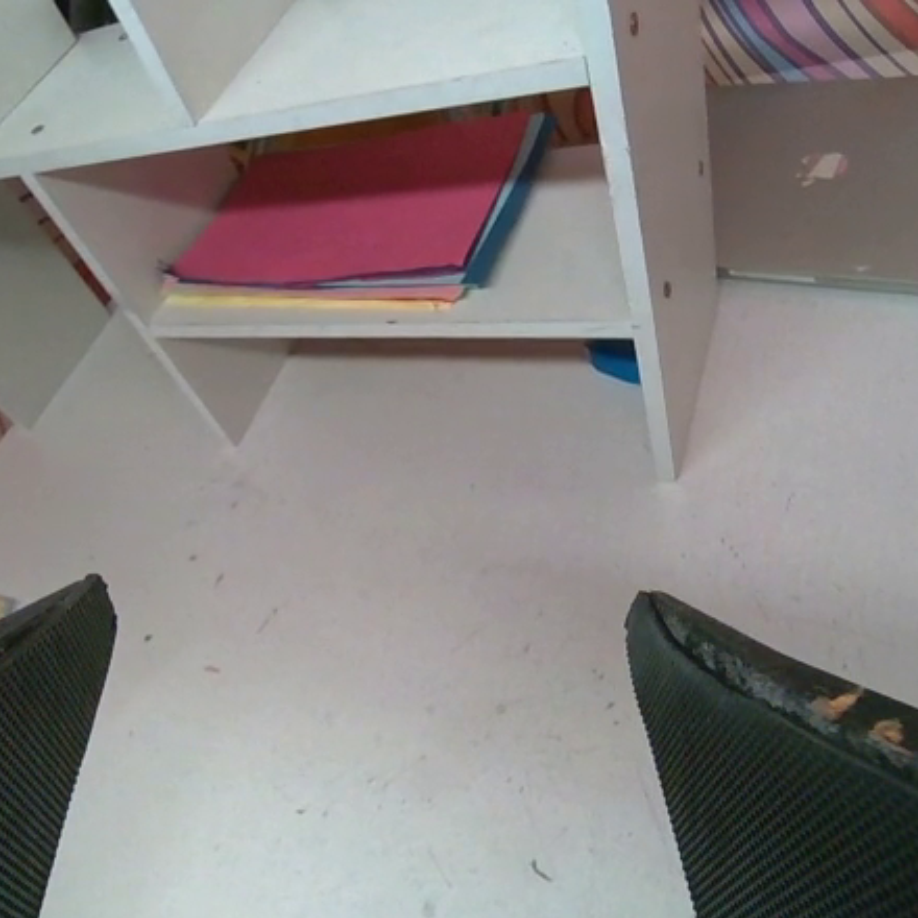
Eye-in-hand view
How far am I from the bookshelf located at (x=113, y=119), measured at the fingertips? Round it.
About 38 centimeters
